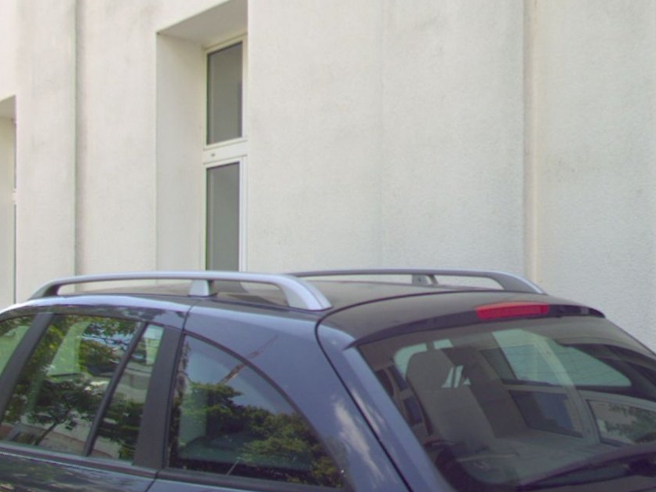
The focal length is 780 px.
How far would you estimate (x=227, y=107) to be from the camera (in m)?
6.53

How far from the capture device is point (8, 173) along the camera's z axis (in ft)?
29.7

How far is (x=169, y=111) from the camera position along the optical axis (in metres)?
6.11

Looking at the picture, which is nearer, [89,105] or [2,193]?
[89,105]

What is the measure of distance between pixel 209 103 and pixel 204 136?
0.26 metres

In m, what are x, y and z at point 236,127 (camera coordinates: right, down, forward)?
(-0.73, -0.93, 6.54)

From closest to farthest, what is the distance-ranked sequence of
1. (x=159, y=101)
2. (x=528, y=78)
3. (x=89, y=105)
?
(x=528, y=78)
(x=159, y=101)
(x=89, y=105)

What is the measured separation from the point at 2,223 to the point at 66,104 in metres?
2.54

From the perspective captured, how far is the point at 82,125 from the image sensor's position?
269 inches

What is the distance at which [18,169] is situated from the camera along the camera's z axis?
9.06 m

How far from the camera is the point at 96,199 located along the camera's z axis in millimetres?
6733

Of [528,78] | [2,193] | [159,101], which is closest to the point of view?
[528,78]

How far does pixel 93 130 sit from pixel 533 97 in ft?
14.7

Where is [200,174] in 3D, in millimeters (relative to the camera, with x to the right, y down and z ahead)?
(-982, -533, 6256)

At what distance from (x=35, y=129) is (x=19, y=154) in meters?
1.85

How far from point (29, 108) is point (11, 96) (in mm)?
582

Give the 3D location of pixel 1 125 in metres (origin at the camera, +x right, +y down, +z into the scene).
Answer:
(-3.54, -1.26, 9.03)

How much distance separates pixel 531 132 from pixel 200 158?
340cm

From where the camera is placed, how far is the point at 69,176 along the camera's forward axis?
271 inches

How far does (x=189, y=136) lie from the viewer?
6.21 m

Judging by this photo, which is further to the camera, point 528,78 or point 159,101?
point 159,101

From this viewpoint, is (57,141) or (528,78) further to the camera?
(57,141)

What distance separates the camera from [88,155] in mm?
6863
